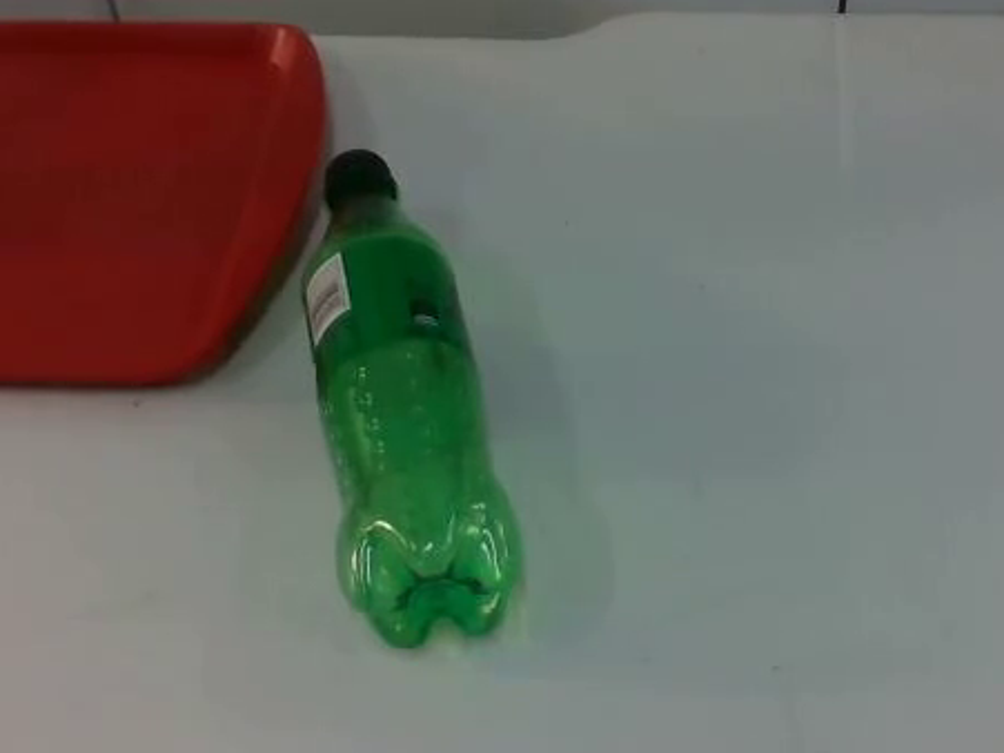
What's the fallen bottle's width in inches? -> 2.3
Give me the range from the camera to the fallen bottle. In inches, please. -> 18.7
